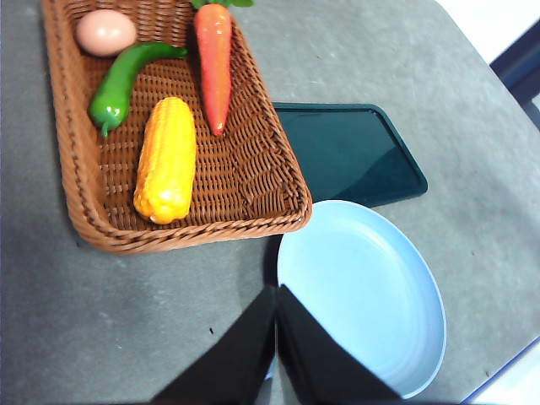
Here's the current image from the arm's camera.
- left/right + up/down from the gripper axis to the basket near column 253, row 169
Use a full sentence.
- It's 0.024 m left and 0.033 m down in the gripper's frame.
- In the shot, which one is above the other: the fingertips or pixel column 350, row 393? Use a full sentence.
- The fingertips appear above pixel column 350, row 393 in the shot.
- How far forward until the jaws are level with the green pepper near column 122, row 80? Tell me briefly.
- 0.272 m or so.
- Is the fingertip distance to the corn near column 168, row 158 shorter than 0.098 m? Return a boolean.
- False
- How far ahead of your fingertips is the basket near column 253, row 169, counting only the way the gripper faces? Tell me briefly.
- Approx. 0.273 m.
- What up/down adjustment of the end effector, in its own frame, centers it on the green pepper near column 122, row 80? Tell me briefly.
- Move 0.052 m up.
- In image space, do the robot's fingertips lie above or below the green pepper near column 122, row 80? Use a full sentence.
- In the image, the robot's fingertips are below the green pepper near column 122, row 80.
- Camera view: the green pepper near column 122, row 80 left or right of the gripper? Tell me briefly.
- For the green pepper near column 122, row 80, it's left.
